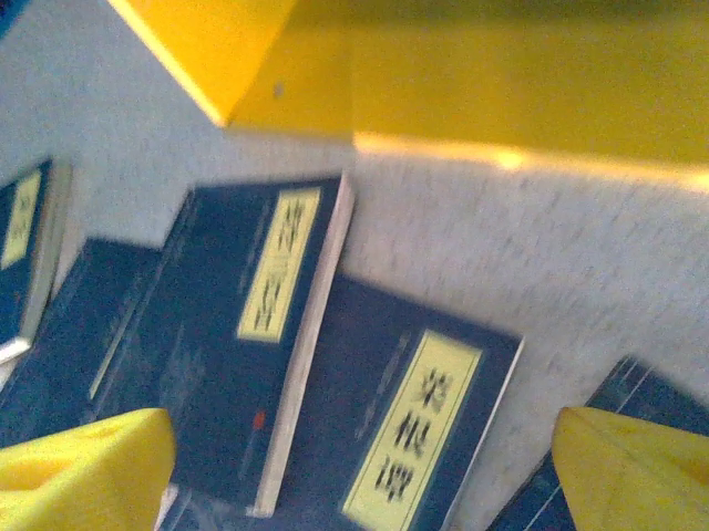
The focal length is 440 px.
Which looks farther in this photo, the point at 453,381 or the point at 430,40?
the point at 430,40

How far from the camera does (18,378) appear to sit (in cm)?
30.2

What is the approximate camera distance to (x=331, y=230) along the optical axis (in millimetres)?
248

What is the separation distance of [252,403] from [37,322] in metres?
0.21

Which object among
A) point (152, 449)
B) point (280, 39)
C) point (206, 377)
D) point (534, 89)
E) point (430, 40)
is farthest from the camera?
point (280, 39)

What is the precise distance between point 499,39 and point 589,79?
0.220 feet

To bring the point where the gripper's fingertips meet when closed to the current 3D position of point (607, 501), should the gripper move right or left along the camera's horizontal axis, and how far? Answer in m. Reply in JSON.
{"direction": "right", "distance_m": 0.042}

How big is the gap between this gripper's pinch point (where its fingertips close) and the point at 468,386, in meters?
0.12

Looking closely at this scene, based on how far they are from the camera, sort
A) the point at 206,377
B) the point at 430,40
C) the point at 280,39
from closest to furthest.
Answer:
the point at 206,377, the point at 430,40, the point at 280,39

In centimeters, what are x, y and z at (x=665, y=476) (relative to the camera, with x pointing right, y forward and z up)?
(4.5, 6.2, -3.0)

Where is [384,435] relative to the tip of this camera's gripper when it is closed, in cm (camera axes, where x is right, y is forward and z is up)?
(1.2, 11.1, -4.3)

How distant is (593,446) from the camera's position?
0.253 feet

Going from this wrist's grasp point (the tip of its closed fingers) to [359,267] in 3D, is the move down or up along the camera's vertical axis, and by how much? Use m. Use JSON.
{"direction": "up", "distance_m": 0.036}

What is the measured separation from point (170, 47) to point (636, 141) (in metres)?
0.28

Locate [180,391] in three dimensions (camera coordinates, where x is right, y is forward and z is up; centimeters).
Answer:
(-9.6, 23.6, -6.6)

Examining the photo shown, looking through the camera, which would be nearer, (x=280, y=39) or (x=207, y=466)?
(x=207, y=466)

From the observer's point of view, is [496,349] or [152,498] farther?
[496,349]

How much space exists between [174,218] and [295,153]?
0.10 metres

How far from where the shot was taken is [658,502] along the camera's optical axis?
61mm

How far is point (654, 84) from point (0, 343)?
451 mm

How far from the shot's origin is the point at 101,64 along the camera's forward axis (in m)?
0.47

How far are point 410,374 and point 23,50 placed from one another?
0.66 metres

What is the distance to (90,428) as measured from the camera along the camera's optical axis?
0.08m

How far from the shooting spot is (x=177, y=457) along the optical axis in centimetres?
21.8

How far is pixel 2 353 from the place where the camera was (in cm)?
30.7

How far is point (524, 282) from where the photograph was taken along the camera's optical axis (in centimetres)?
22.3

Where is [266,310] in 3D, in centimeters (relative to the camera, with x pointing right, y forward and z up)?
(-4.9, 23.9, -2.2)
